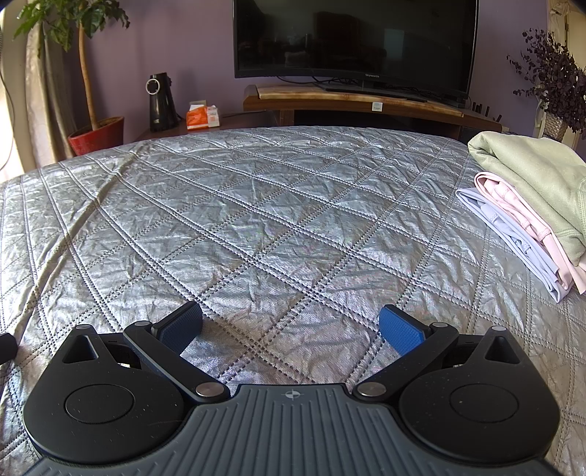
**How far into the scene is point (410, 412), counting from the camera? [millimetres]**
45 millimetres

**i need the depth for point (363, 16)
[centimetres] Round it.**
75 centimetres

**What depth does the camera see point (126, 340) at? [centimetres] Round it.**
7 centimetres

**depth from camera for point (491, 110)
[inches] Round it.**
48 inches

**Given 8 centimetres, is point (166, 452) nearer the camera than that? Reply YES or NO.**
YES

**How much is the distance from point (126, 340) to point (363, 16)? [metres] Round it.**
1.18 metres

